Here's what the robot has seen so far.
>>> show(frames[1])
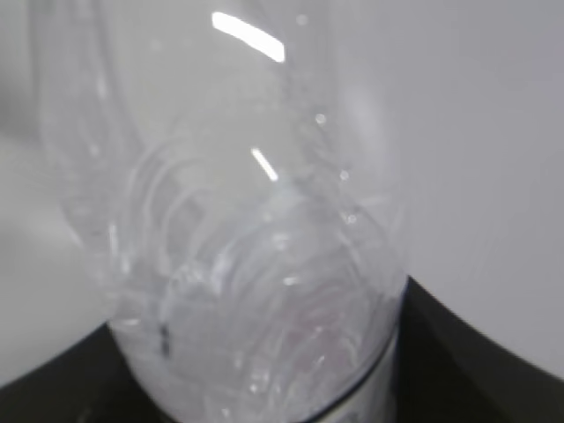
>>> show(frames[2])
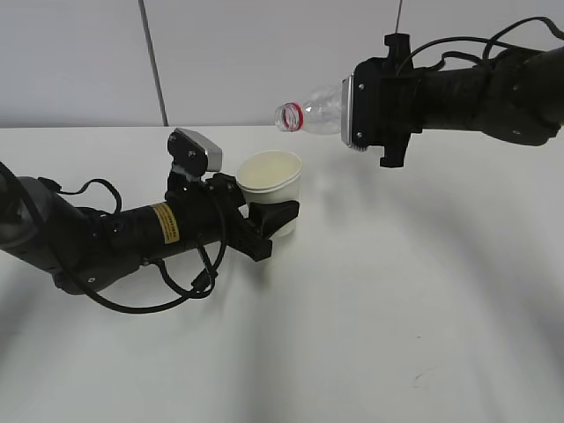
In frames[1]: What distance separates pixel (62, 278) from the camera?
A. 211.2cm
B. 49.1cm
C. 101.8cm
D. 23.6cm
D
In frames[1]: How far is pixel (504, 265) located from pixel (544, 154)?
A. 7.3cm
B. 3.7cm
A
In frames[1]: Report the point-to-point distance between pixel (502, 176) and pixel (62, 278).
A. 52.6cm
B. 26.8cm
B
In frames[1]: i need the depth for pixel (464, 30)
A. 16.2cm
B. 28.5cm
B
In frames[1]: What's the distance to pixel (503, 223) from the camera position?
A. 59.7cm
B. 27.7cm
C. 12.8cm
B
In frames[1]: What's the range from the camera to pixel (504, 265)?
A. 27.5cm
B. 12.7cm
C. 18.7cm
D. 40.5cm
A
